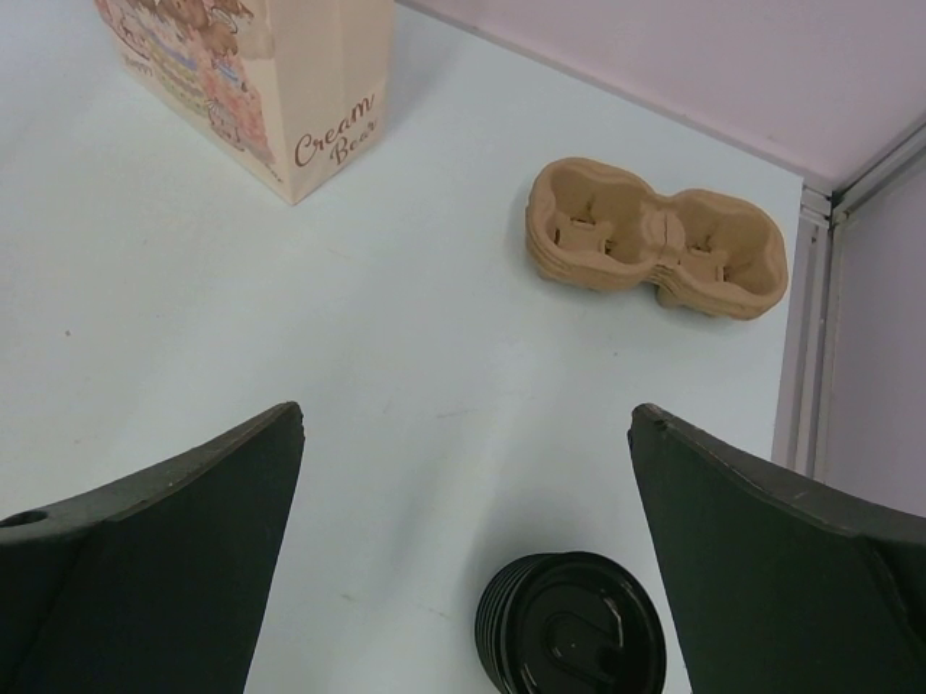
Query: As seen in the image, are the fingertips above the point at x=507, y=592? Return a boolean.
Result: True
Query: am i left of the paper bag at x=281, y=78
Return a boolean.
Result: False
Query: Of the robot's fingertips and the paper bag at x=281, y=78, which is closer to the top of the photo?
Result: The paper bag at x=281, y=78
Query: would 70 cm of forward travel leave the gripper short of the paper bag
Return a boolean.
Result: False
